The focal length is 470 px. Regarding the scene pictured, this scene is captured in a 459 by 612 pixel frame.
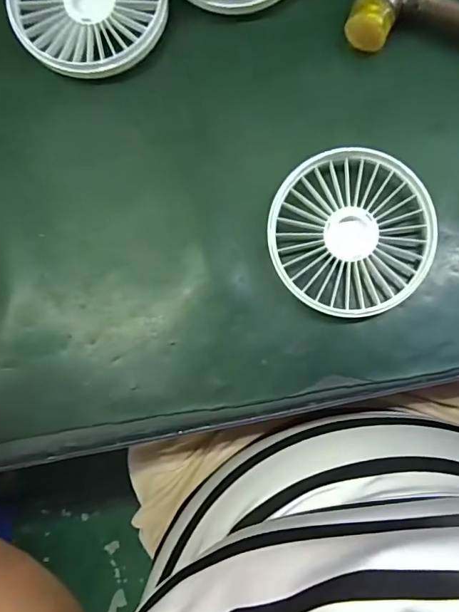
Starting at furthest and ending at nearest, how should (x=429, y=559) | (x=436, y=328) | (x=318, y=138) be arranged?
(x=318, y=138), (x=436, y=328), (x=429, y=559)

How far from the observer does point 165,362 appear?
267 mm

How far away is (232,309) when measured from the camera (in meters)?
0.267

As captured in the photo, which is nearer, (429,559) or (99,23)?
(429,559)

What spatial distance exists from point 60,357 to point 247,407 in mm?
109

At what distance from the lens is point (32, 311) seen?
275mm

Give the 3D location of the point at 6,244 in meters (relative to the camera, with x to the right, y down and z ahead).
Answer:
(-0.125, -0.034, 0.282)

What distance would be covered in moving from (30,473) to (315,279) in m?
0.913

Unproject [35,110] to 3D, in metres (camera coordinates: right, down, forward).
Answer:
(-0.109, -0.110, 0.285)

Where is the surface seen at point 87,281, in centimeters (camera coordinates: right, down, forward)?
(-8.0, -1.3, 27.7)

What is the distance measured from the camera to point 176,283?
10.70 inches

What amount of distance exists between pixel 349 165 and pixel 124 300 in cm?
14.7

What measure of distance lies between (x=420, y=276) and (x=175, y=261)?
0.451 feet

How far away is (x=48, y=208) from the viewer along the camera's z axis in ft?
0.913

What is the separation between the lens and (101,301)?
27.6 centimetres

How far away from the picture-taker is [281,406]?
260 millimetres

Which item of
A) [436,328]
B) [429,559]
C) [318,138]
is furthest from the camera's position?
[318,138]

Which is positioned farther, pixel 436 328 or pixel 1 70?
pixel 1 70

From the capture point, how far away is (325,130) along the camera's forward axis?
10.88 inches

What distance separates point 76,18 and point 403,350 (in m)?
0.264

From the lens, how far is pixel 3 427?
27.7cm

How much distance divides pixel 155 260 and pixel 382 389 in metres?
0.149
